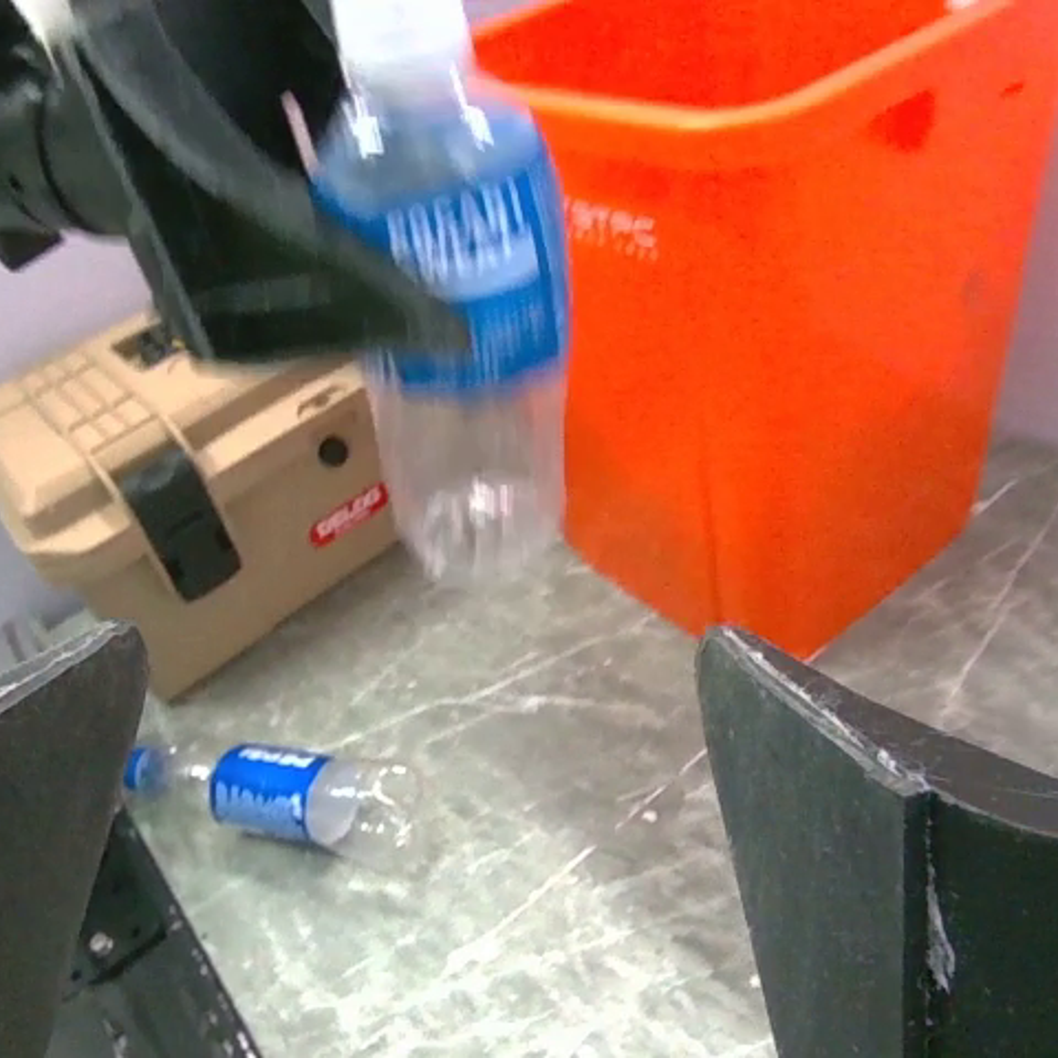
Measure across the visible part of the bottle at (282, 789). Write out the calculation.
Physical span ≈ 5.6 cm
Opposite edges: (269, 836), (295, 747)
Span in pixels = sqrt((295 - 269)^2 + (836 - 747)^2) = 93 px
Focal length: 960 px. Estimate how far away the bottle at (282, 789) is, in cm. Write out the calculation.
Distance from the camera = focal length * physical span / span in pixels = 960 * 5.6 / 93 = 57.8 cm
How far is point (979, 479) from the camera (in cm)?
66.6
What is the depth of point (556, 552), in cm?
78.1
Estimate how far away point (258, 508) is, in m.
0.70
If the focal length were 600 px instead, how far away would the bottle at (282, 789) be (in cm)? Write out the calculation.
Distance from the camera = focal length * physical span / span in pixels = 600 * 5.6 / 93 = 36.1 cm
